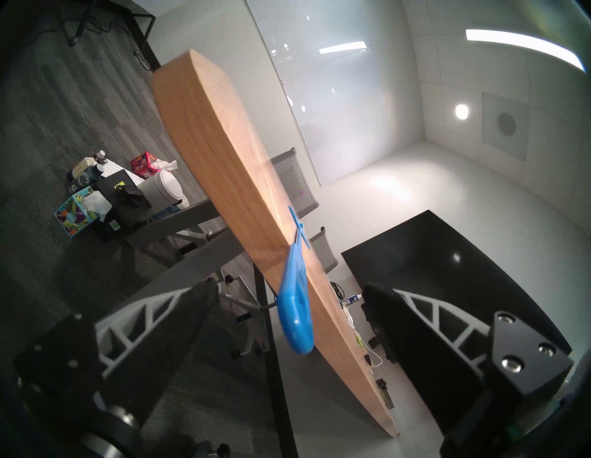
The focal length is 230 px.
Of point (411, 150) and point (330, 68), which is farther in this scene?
point (411, 150)

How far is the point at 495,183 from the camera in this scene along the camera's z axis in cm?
209.8

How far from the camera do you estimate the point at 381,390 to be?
43.60 inches

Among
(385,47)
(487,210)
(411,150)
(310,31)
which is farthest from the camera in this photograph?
(411,150)

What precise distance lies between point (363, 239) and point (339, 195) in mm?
912

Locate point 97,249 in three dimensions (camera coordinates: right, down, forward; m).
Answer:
(-0.760, 0.088, 0.766)

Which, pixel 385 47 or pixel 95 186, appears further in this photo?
pixel 385 47

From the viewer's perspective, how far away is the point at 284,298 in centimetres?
6.8

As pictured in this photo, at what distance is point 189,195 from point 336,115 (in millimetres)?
2084

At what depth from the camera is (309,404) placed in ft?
4.647

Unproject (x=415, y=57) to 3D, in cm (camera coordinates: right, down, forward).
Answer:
(159.0, -222.3, 254.4)

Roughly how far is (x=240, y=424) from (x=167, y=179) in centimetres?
132.2

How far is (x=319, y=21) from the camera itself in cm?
214.9

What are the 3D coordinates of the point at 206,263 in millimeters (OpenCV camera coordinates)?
(-231, 97, 583)

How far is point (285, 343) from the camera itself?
181.4 cm

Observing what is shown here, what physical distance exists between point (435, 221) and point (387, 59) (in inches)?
84.05

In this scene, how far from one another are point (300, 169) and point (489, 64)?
2.171 metres

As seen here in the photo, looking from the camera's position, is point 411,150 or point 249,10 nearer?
point 249,10

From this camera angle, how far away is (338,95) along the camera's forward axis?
2666 millimetres

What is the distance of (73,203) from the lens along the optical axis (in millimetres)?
625

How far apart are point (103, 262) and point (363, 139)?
10.394ft

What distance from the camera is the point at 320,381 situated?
1.508 m

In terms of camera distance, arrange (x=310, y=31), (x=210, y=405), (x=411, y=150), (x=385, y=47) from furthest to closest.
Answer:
(x=411, y=150), (x=385, y=47), (x=310, y=31), (x=210, y=405)
